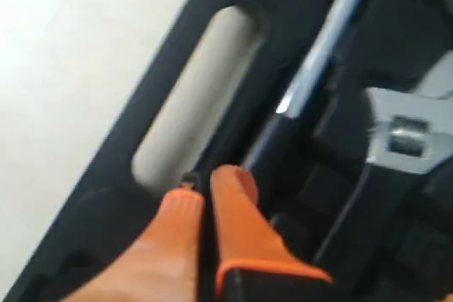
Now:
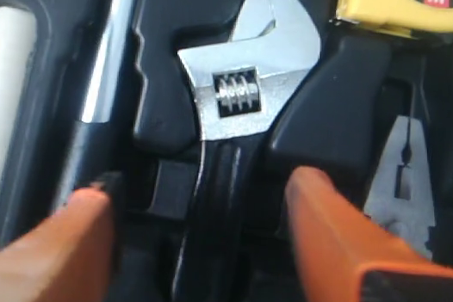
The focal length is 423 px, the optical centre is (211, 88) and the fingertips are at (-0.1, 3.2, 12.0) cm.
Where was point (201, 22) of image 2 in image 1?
[392, 70]
